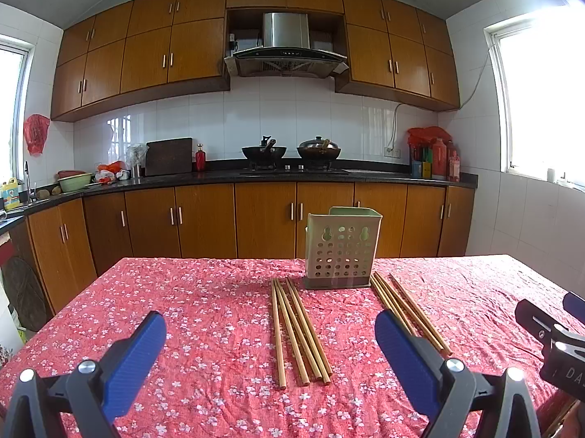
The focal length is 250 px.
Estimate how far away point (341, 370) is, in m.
0.269
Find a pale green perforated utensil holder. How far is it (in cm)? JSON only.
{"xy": [341, 247], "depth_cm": 43.5}
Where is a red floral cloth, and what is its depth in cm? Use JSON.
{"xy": [199, 304], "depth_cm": 41.1}
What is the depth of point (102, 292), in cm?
42.0
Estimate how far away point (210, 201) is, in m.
1.518
